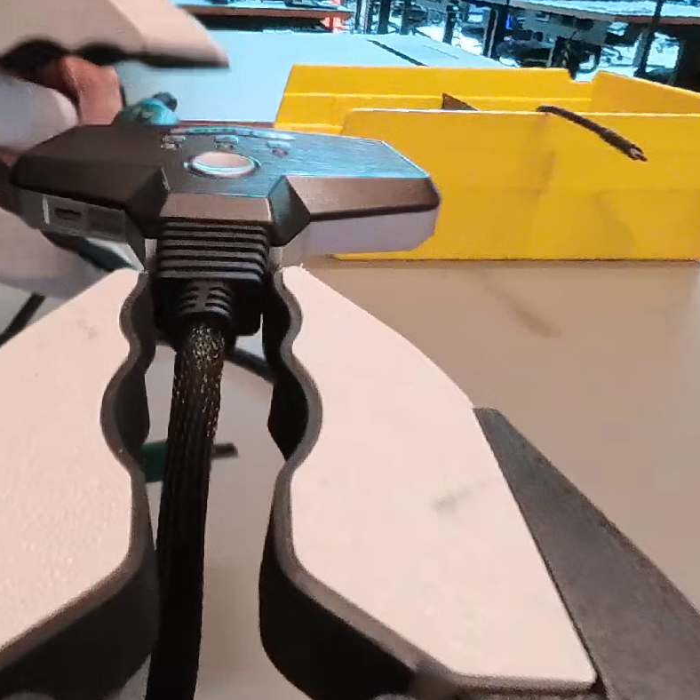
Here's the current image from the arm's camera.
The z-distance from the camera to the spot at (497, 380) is 15 in.
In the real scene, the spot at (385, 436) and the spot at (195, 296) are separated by 2 in, point to point.
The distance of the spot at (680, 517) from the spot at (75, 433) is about 11 in.
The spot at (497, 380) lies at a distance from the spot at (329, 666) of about 12 in.
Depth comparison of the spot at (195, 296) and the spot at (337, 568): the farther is the spot at (195, 296).
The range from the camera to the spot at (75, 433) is 3 in.
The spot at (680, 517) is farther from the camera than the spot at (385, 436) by 8 in.
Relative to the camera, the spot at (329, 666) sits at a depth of 3 in.
